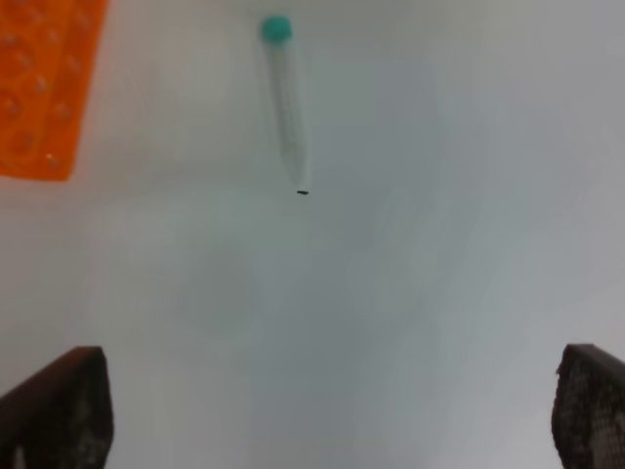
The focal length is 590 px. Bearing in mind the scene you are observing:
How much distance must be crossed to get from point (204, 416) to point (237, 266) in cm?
9.8

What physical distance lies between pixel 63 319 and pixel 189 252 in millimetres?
92

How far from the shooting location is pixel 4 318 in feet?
1.299

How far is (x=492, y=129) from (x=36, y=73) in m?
0.303

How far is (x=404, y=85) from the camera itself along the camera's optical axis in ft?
1.399

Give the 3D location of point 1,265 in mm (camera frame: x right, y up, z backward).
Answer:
(-210, -20, -403)

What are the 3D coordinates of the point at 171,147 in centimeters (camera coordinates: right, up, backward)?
(-10.1, 6.2, -42.0)

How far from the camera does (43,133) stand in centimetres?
39.1

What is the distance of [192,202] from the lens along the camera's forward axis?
410 millimetres

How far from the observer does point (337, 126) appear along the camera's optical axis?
42.0 cm

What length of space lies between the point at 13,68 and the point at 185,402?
236 mm

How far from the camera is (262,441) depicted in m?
0.377

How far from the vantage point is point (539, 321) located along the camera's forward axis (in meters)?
0.387

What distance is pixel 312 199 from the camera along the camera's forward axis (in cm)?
40.8

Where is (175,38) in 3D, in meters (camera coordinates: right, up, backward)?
(-0.102, 0.144, -0.439)

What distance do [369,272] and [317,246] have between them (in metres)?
0.039

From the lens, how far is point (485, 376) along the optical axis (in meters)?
0.381

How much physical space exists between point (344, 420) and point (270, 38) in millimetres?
272
